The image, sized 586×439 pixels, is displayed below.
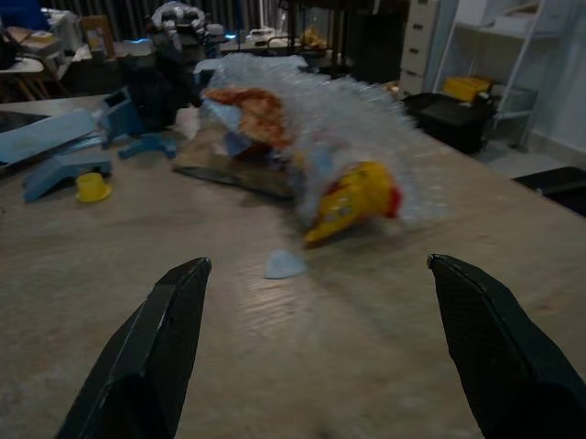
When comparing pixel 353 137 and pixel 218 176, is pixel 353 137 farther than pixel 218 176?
No

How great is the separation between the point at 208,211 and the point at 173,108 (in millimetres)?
200

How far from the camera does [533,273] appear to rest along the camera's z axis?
0.24 meters

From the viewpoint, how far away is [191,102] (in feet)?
1.54

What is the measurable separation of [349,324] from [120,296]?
0.14 meters

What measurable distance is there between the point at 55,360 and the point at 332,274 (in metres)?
0.16

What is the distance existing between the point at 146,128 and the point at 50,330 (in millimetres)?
302

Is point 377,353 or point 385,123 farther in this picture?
point 385,123

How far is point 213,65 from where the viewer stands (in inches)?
20.32

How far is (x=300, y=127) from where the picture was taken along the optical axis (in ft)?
0.94

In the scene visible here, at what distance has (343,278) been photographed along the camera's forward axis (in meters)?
0.24

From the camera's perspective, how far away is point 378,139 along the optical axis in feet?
0.90

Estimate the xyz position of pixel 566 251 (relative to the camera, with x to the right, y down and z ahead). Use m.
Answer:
(0.189, 0.025, 0.256)

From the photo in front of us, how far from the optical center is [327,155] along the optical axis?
26.0cm

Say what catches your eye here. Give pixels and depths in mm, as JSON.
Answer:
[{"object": "yellow wrapper", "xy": [352, 196], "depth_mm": 240}, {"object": "small pale scrap", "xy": [286, 263], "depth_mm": 253}]

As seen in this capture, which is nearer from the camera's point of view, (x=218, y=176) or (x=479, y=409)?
(x=479, y=409)

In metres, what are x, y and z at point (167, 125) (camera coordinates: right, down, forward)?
(-0.155, -0.110, 0.458)

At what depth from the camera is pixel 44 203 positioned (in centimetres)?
32.6
